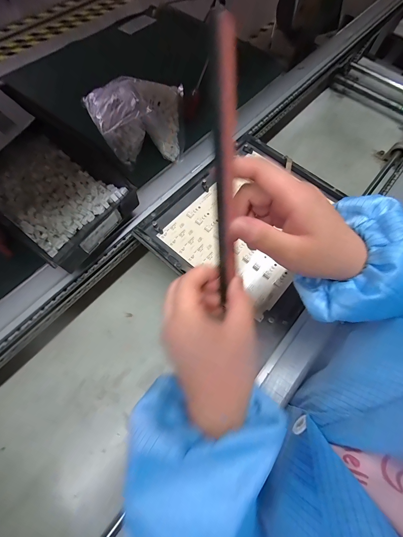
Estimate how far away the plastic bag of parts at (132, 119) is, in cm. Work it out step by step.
Edge pixels: (82, 100), (182, 100)
True span ≈ 18.8 cm
Span in the image = 182 − 82 = 100 px
Focal length ≈ 240 px
Distance = focal length × true span / span in the image = 240 × 18.8 / 100 = 45.1 cm
